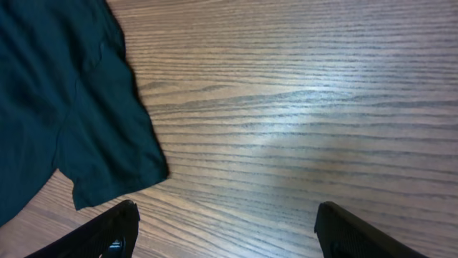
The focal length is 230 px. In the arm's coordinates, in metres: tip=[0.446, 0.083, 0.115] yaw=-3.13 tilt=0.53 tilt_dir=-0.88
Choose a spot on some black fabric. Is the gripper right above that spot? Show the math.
Black fabric: at (76, 128)
Spot straight below the gripper: (274, 164)
Offset right in the image: about -0.253 m
Offset up in the image: about 0.029 m
Image right, in the arm's axes = (cos(yaw), sin(yaw)) = (cos(-3.13), sin(-3.13)) = (-1.000, -0.012)
Image up, in the arm's axes = (-sin(yaw), cos(yaw)) = (0.012, -1.000)
Move = offset right * image right + offset up * image up = -0.253 * (-1.000, -0.012) + 0.029 * (0.012, -1.000) = (0.253, -0.026) m
New position = tip + move = (0.446, 0.083) + (0.253, -0.026) = (0.699, 0.057) m
Length of the move = sqrt(0.253^2 + (-0.026)^2) = 0.254 m
Lined up (within 0.02 m)? 0.254 >= 0.02, so no
